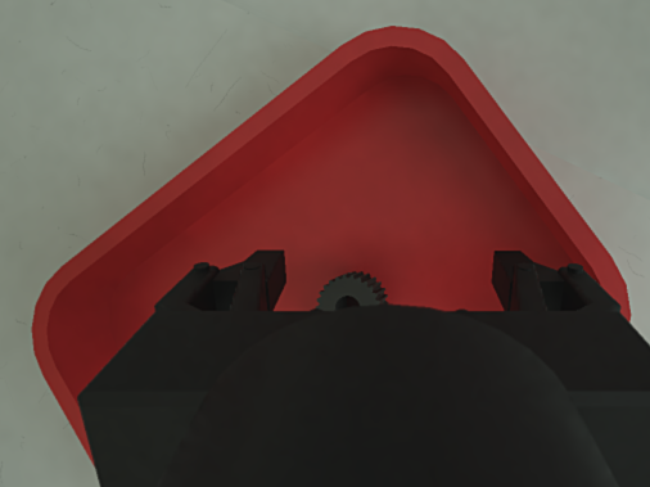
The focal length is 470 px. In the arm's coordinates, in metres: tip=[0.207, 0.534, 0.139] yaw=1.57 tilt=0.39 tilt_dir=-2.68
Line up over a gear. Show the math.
Gear: at (352, 288)
Spot straight below the gripper: (409, 257)
Offset right in the image: about -0.022 m
Offset up in the image: about -0.012 m
Image right, in the arm's axes = (cos(yaw), sin(yaw)) = (cos(1.57), sin(1.57)) = (0.001, 1.000)
Image up, in the arm's axes = (-sin(yaw), cos(yaw)) = (-1.000, 0.001)
Move = offset right * image right + offset up * image up = -0.022 * (0.001, 1.000) + (-0.012) * (-1.000, 0.001) = (0.012, -0.022) m
New position = tip + move = (0.207, 0.534) + (0.012, -0.022) = (0.219, 0.512) m
Length of the move = sqrt(0.012^2 + (-0.022)^2) = 0.025 m
Lined up before moving (within 0.02 m)? 0.025 >= 0.02, so no
